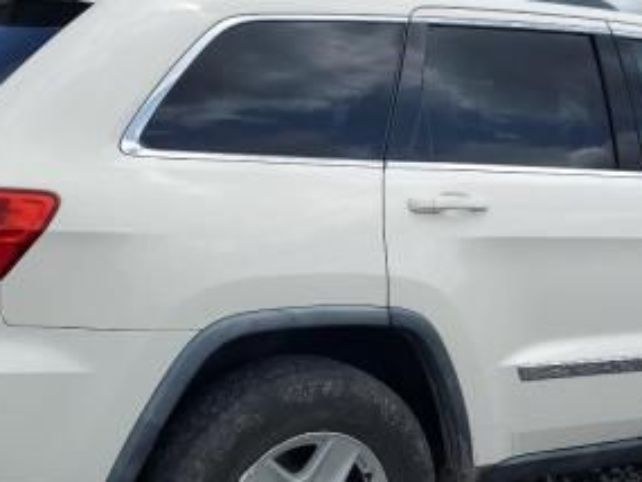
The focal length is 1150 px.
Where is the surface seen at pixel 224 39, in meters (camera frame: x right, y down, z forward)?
(-0.25, -0.52, 3.05)

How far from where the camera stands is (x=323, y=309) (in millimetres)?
2959

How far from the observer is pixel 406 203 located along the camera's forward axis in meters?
3.09

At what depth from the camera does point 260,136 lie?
9.92 feet

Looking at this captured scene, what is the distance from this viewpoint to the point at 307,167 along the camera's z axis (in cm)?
302

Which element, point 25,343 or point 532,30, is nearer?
point 25,343

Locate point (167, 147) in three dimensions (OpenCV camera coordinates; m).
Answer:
(-0.38, -0.23, 2.90)

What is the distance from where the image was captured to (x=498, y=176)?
327cm

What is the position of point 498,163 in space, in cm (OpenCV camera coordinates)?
(52, -23, 332)

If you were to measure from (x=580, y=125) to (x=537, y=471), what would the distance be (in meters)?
1.08

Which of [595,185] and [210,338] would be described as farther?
[595,185]

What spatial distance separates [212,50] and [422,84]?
629mm

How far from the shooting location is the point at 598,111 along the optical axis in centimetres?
358

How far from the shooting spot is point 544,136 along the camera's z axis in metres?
3.45

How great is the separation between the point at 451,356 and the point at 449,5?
3.44 feet

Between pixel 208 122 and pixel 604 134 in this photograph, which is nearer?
pixel 208 122

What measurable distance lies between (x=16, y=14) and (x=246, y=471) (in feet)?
4.57

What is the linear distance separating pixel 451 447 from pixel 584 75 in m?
1.25

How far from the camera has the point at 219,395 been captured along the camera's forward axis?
2.91 m

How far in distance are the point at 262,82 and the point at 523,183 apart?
31.9 inches

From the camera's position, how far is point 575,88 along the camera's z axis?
140 inches
